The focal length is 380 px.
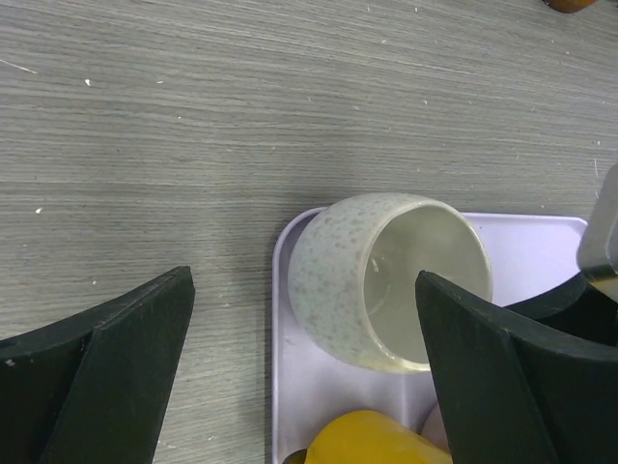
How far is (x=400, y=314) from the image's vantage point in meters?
0.23

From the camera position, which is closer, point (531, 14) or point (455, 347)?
point (455, 347)

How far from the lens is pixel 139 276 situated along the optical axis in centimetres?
20.8

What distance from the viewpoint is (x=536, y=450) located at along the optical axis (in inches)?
2.93

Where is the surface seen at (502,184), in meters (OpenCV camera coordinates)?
(0.162, -0.041, 0.314)

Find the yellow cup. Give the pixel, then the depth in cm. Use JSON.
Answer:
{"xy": [367, 440], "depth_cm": 21.2}

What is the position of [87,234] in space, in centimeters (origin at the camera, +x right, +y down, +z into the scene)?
(-11.8, 0.0, 19.9)

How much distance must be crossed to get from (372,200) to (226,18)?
14.8 centimetres

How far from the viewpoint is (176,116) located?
0.22 meters

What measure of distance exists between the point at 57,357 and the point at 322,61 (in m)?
0.24

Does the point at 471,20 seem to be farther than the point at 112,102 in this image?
Yes

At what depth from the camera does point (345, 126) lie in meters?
0.26

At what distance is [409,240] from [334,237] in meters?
0.06

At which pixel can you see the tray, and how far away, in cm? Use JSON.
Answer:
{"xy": [290, 387], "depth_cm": 23.7}

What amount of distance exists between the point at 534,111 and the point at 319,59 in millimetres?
208

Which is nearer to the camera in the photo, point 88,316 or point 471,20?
point 88,316

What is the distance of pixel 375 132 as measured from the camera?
268mm

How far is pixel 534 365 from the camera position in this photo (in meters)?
0.07

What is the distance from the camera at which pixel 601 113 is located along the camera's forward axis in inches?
14.45

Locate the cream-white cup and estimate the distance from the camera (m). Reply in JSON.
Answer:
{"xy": [386, 280], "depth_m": 0.244}
